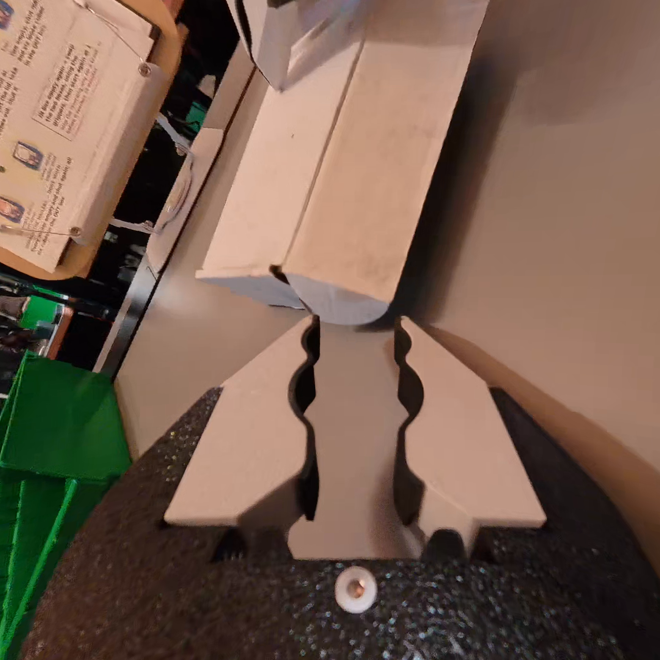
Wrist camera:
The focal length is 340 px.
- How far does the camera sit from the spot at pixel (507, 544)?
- 5.4 centimeters or so.
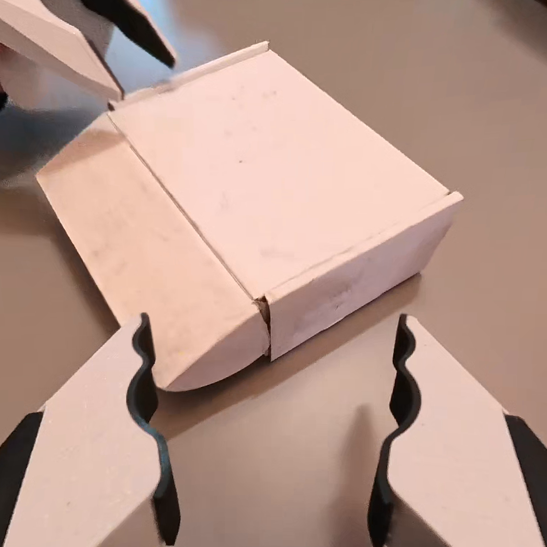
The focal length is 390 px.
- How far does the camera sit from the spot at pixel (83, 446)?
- 7.3 centimeters or so.
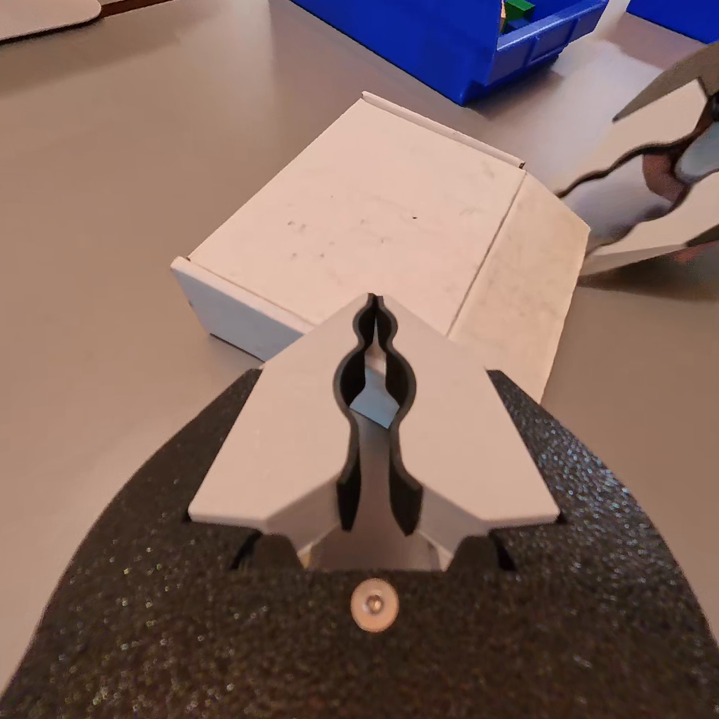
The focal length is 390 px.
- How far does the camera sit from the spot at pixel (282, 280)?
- 15.4 centimeters or so.
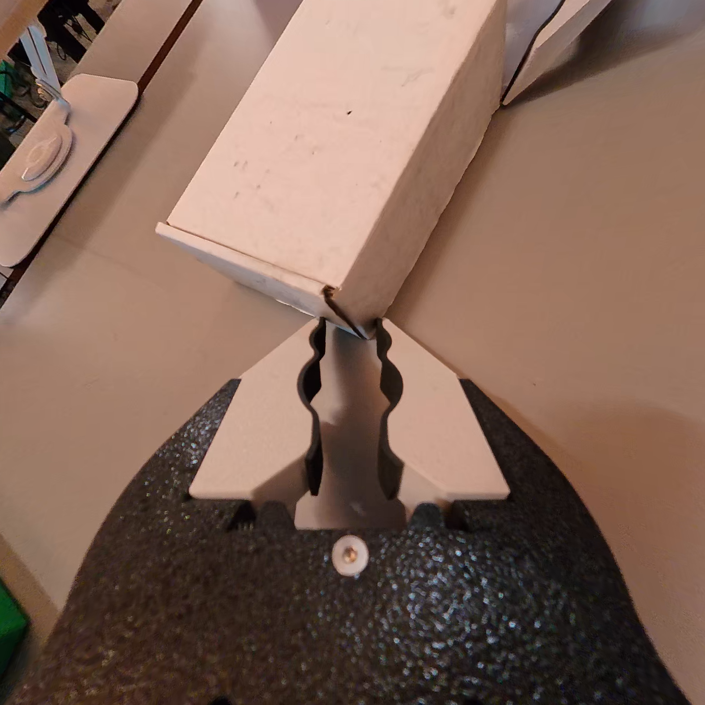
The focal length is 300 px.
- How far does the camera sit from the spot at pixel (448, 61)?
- 11.9 centimeters or so.
